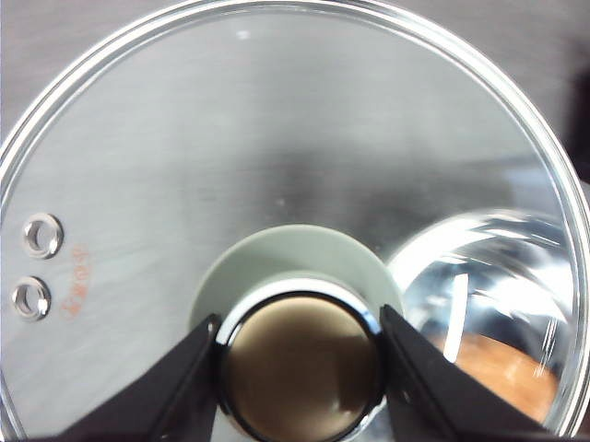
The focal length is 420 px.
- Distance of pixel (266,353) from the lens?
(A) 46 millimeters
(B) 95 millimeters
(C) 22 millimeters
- B
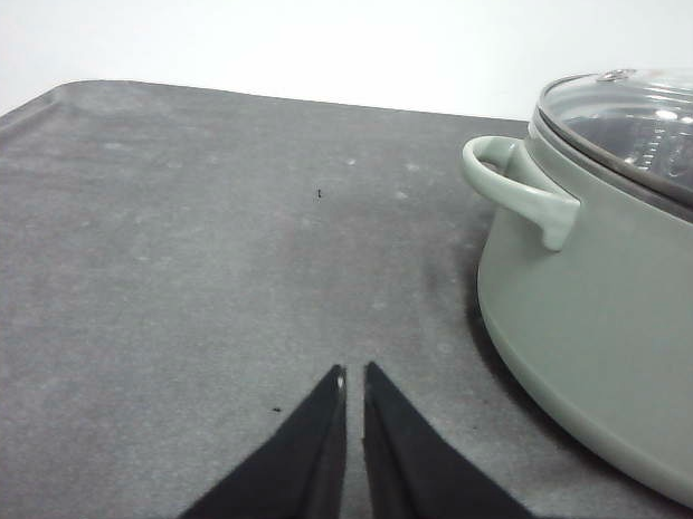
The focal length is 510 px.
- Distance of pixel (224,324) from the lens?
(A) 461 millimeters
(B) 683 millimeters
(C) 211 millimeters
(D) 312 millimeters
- D
